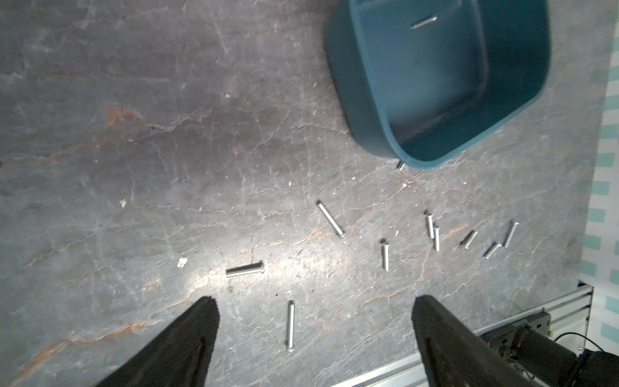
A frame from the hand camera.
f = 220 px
What's the lateral misalignment of the screw at 495,246 relative to the jaws (centimeters)? Answer: right 28.0
Determine the axial distance between the fingertips and the screw at 495,246. (in centimeters) Answer: 19.3
